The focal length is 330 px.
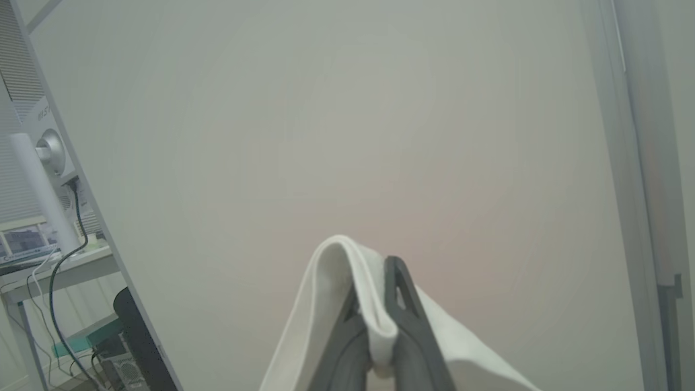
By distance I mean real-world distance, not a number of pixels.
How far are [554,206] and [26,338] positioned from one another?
1583 millimetres

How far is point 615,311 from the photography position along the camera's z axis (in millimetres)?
412

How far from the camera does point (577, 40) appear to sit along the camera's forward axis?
37.6cm

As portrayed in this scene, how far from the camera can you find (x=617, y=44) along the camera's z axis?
1.188 ft

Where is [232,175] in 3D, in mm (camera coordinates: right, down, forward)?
(-198, -34, 599)

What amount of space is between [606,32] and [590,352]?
0.425m

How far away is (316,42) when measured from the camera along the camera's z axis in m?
0.494

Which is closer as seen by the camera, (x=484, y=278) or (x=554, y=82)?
(x=554, y=82)

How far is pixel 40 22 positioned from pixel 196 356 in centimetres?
74.8

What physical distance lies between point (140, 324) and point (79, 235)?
1.285ft

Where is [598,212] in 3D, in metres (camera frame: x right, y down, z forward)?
(0.327, 0.021, 0.402)

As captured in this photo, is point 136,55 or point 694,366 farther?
point 136,55

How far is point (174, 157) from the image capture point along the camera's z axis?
0.640 m

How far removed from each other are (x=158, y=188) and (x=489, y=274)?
62.1cm

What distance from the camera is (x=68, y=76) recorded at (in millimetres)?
701

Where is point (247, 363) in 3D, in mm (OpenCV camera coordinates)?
(-207, 348, 692)

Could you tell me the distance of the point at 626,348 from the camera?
0.413m

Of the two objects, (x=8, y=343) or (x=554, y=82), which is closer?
(x=554, y=82)

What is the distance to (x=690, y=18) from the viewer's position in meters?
0.324

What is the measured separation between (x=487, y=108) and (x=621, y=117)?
0.525 feet

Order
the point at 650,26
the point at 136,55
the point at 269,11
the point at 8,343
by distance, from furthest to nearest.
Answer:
1. the point at 8,343
2. the point at 136,55
3. the point at 269,11
4. the point at 650,26

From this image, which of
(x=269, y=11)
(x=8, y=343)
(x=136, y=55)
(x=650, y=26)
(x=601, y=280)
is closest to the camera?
(x=650, y=26)

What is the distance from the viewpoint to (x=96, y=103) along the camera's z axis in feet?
2.251
